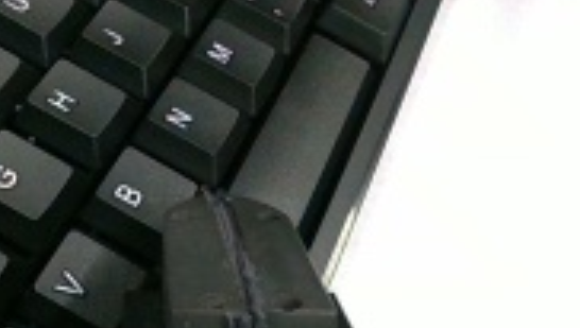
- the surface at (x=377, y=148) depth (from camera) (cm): 14.3
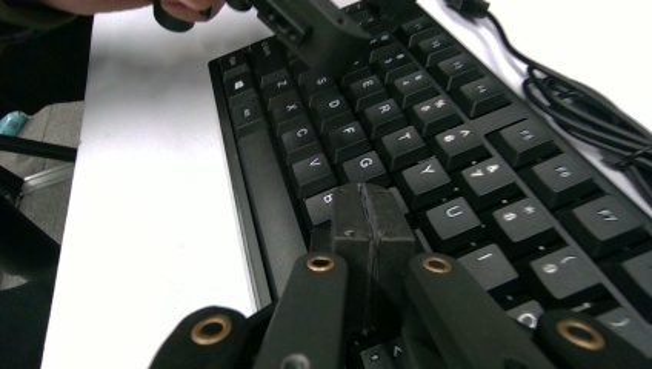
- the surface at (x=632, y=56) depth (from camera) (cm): 16.3
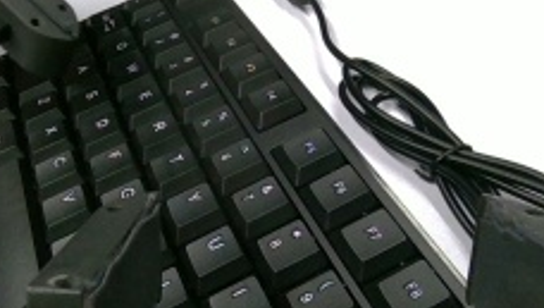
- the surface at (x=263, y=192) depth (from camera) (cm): 15.8
